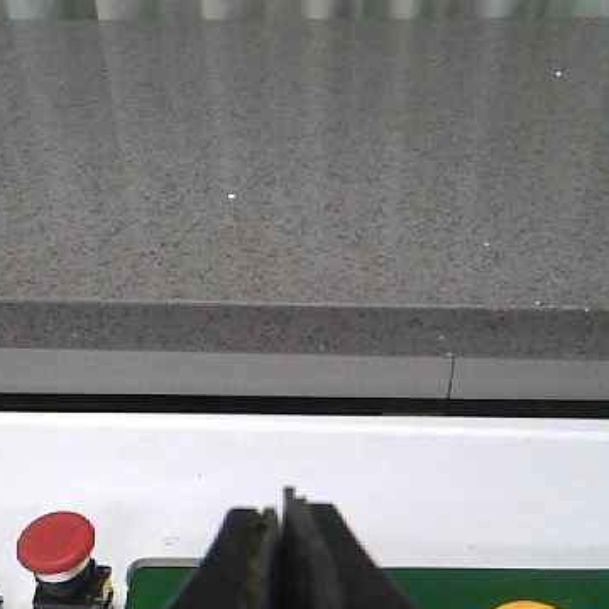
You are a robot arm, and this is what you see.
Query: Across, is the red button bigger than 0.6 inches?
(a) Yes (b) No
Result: (a) Yes
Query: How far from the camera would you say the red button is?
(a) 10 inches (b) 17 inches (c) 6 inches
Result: (b) 17 inches
